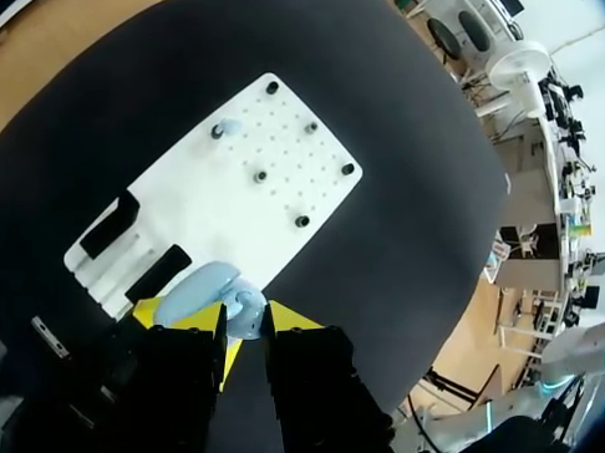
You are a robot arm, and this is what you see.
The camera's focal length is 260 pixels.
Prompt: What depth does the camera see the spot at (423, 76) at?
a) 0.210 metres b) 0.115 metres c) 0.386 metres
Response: c

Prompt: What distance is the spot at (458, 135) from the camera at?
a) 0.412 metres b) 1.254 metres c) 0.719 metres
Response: a

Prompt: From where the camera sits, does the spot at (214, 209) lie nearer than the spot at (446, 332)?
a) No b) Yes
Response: b

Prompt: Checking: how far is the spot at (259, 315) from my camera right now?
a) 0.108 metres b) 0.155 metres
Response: a

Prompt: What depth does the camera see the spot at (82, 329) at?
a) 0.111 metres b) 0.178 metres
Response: b

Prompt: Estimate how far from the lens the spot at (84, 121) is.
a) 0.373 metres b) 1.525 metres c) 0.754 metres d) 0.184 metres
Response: d

